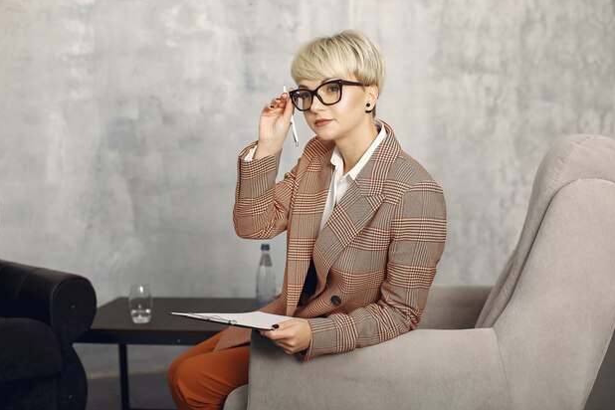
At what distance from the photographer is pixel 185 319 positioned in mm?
2649

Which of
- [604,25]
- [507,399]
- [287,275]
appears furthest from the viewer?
[604,25]

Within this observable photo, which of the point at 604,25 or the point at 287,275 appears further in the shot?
the point at 604,25

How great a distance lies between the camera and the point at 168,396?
10.9 feet

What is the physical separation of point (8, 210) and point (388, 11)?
6.41 feet

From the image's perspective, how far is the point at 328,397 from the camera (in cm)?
153

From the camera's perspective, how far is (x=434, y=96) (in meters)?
3.55

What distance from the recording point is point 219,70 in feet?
11.8

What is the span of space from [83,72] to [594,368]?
108 inches

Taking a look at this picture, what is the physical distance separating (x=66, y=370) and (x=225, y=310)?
1.80 ft

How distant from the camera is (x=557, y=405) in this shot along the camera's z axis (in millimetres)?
1513

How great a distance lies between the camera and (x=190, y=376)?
1.78m

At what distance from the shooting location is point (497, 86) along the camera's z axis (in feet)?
11.6

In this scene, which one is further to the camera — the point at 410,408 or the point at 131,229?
the point at 131,229

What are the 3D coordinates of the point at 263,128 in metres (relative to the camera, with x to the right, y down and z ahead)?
(-0.11, -0.19, 1.92)

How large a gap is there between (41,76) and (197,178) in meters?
0.84

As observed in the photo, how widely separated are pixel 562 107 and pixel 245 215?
213cm

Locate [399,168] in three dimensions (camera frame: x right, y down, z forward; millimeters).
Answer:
(206, -81, 1764)

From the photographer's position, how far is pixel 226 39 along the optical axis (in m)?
3.56

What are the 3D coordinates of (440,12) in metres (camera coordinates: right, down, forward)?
(0.59, -0.86, 3.52)

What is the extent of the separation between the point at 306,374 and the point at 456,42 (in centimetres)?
235

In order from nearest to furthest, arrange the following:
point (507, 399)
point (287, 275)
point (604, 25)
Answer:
1. point (507, 399)
2. point (287, 275)
3. point (604, 25)

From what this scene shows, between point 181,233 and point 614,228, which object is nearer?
point 614,228
